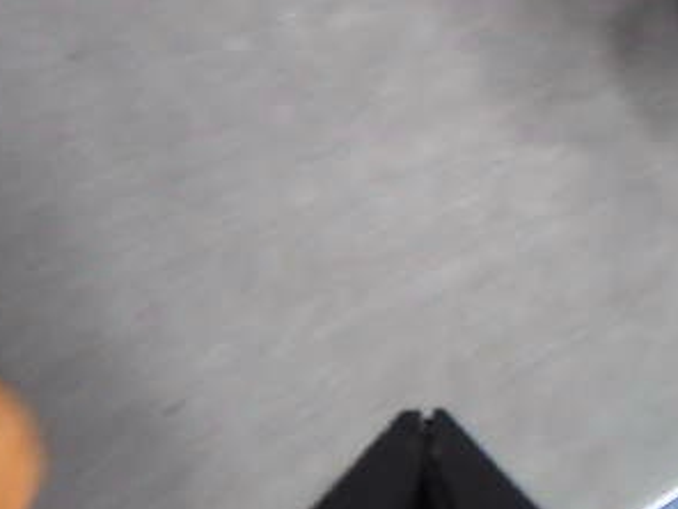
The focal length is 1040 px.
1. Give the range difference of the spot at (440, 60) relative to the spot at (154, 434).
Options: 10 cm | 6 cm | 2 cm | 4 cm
10 cm
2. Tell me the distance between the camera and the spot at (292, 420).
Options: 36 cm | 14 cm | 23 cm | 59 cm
36 cm
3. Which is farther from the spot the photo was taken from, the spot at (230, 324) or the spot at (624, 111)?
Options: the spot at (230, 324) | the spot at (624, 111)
the spot at (624, 111)
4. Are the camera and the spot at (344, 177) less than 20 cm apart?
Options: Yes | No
No
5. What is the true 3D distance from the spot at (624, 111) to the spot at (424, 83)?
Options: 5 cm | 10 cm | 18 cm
10 cm
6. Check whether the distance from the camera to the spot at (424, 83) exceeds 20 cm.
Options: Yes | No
Yes
